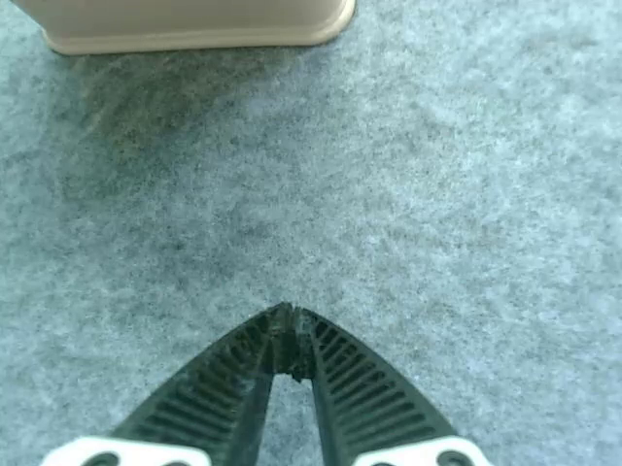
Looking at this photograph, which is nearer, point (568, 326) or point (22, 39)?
point (568, 326)

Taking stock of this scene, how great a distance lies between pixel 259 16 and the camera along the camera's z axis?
0.17 metres

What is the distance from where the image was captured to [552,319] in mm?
138

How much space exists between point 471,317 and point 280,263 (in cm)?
6.7

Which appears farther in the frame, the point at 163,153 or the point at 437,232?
the point at 163,153

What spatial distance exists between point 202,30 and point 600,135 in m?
0.16

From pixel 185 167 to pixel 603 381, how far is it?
0.16 m

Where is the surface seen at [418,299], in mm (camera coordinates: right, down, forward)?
(32, 22, 146)

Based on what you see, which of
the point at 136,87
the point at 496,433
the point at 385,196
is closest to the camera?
the point at 496,433

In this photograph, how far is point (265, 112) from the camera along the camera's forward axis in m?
0.17

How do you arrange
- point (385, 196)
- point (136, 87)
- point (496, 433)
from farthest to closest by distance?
1. point (136, 87)
2. point (385, 196)
3. point (496, 433)

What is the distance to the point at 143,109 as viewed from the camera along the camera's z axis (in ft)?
0.60

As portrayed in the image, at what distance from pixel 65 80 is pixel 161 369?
0.446 ft

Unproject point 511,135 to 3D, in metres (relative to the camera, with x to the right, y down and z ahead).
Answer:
(0.067, -0.035, 0.156)

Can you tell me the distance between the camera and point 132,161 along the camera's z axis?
0.18 m

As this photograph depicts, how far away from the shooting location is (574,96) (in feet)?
0.51

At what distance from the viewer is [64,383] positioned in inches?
6.22

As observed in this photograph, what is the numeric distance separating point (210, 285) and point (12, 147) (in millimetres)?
114

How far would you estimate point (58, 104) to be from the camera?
19.2 cm

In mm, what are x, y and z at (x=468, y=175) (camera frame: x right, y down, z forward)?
(52, -21, 155)

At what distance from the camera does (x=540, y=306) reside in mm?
140

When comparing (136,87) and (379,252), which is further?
(136,87)

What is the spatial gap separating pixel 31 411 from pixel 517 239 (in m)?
0.18
